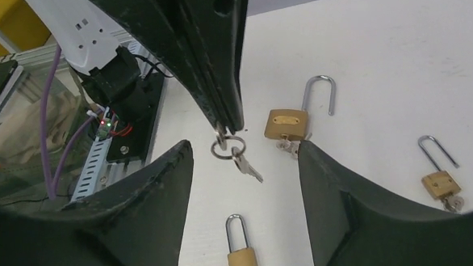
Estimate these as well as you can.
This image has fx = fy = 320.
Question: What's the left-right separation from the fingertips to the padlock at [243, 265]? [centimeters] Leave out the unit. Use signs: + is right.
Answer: -0.5

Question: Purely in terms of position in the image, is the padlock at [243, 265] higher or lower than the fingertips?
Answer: lower

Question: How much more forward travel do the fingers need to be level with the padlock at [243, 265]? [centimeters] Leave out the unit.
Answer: 0.5

